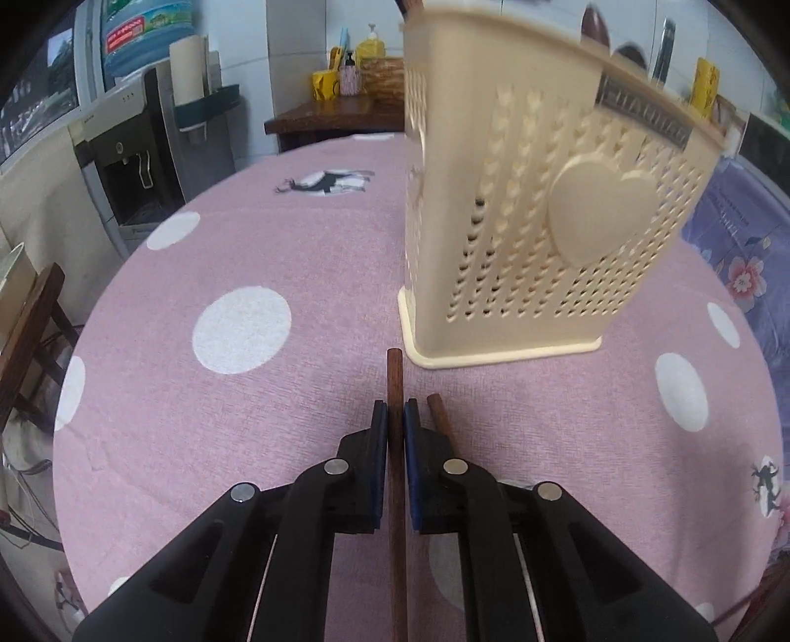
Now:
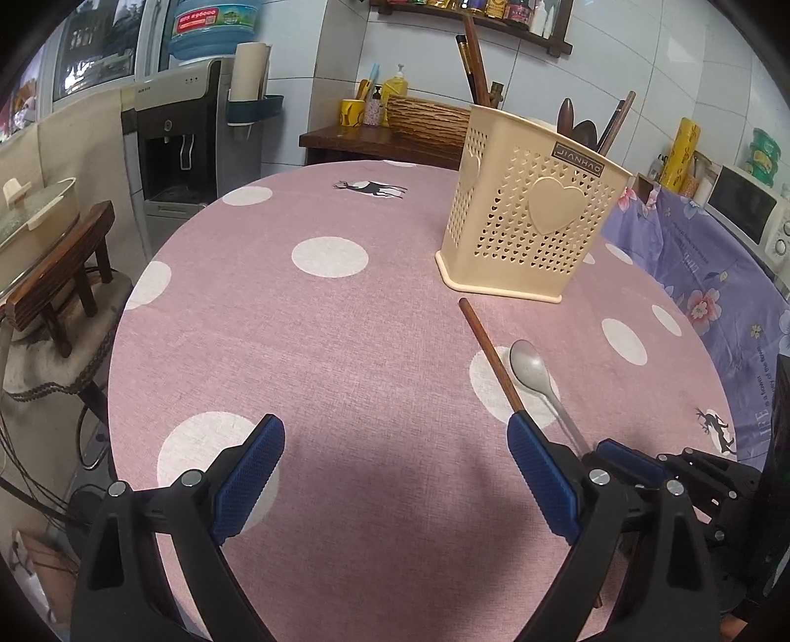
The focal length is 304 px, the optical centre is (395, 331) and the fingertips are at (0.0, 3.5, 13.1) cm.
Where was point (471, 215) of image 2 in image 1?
[426, 253]
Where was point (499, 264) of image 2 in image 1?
[496, 322]
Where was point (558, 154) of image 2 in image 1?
[612, 100]
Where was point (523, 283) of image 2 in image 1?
[541, 338]
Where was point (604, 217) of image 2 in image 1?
[681, 222]
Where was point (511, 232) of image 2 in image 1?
[515, 273]
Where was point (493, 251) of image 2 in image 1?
[482, 306]
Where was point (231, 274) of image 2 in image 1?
[130, 376]
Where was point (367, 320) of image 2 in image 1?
[274, 459]
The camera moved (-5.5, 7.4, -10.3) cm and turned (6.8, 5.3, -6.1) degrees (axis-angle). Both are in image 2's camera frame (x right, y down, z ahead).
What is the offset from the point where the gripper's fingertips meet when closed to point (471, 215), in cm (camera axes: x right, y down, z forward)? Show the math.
In image 1: (426, 253)
Lens distortion: too large to triangulate
Depth: about 21.4 cm
Right of the camera: about 5.8 cm
Down from the camera: about -8.8 cm
From the fingertips = (right, down, depth) - fingertips = (5.8, -8.8, 21.4) - (0.0, 3.5, 13.1) = (5.8, -12.3, 8.3) cm
Is that point where the fingertips would close? no
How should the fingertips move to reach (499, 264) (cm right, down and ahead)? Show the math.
In image 1: (496, 322)
Lens distortion: small
Without the rotation = (496, 322) rotated by (-6.8, -5.3, 6.1) degrees = (465, 367)
Disparity in y = 367 - 264 = 103 px
Pixels from centre = 367 - 331 = 36 px
Depth = (focal length * move down - pixels from centre * move ahead) / disparity = (304 * 7.4 - 36 * (-10.3)) / 103 = (2249.6 - (-370.8)) / 103 = 2620.4 / 103 = 25.4 cm
Right of the camera: about 9.2 cm
Down from the camera: about -5.9 cm
From the fingertips = (right, down, depth) - fingertips = (9.2, -5.9, 25.4) - (0.0, 3.5, 13.1) = (9.2, -9.4, 12.3) cm
Is that point where the fingertips would close? no
